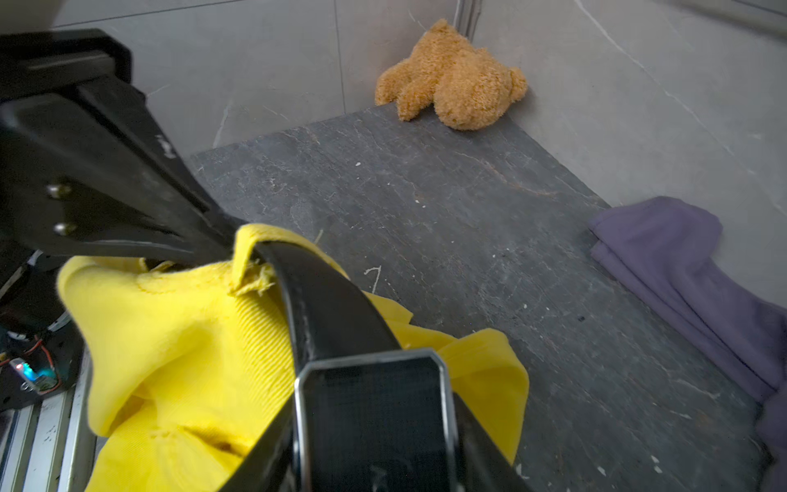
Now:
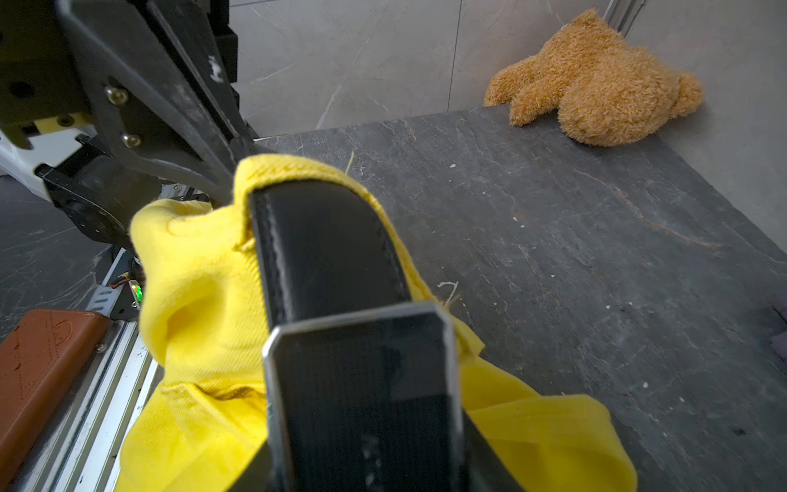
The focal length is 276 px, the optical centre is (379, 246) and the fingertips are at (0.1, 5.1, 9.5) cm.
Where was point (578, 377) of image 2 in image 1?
[482, 315]
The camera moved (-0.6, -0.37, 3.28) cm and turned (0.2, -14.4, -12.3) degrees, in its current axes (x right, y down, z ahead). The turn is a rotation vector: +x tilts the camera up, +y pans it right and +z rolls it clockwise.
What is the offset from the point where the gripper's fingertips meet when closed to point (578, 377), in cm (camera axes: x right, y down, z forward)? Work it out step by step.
In image 1: (482, 315)
Lens distortion: small
Without the rotation = (482, 315) rotated by (-0.2, 14.4, 12.3) degrees = (550, 356)
Shift in x = 550 - 578 = -28 px
Pixels from centre = 550 - 379 = 171 px
Depth = (focal length * move right - pixels from centre * move ahead) / shift = (276 * (-0.6) - 171 * 3.28) / (-28) = (-165.6 - 560.88) / (-28) = -726.48 / (-28) = 25.9 cm
Right of the camera ~ 18.8 cm
Down from the camera ~ 11.6 cm
From the fingertips = (right, down, depth) - fingertips = (18.8, 11.6, 25.9) - (0.1, 5.1, 9.5) = (18.7, 6.5, 16.4) cm
Is that point where the fingertips would close? no
